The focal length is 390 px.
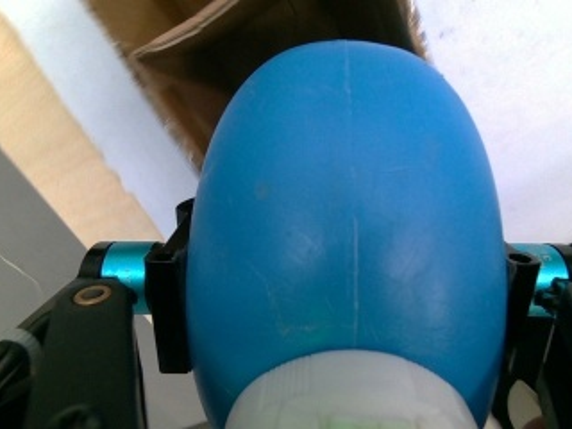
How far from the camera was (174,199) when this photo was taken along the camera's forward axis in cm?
33.9

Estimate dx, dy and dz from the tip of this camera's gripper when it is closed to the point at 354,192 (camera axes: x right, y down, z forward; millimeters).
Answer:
(1, -11, -45)

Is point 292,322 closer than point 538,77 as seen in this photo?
Yes

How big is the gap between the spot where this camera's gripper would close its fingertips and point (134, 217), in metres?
0.275

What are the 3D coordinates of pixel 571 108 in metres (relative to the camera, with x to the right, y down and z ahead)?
(0.227, -0.085, 0.303)

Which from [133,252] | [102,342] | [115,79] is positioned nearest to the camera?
[102,342]

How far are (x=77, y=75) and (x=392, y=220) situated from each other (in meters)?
0.317

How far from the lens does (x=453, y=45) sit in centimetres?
28.8

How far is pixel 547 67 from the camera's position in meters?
0.292

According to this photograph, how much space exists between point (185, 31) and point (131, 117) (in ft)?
0.647

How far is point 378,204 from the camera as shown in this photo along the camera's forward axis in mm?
67

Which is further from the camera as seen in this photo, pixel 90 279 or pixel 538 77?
pixel 538 77

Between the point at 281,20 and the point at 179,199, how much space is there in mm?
166

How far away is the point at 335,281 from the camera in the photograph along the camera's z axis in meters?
0.065

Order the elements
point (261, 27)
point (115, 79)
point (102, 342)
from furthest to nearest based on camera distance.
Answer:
point (115, 79)
point (261, 27)
point (102, 342)

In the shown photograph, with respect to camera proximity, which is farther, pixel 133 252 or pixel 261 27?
pixel 261 27

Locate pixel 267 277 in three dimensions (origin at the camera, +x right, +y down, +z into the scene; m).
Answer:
(-0.003, 0.011, 0.067)

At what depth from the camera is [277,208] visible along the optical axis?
0.069 metres

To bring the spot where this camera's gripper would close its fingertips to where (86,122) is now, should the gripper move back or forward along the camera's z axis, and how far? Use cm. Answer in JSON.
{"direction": "forward", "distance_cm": 20.3}

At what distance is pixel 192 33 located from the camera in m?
0.142

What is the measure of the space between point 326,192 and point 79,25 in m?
0.306

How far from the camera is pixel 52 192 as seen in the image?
34.1 centimetres

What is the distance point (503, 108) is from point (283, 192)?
0.993ft

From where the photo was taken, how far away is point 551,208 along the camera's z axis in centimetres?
33.6

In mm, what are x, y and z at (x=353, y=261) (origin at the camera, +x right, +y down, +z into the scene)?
(11, 8, 65)

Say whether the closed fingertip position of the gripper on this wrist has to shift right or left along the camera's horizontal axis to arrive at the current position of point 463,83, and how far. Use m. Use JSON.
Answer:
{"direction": "right", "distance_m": 0.127}

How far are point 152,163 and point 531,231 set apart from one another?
0.338 metres
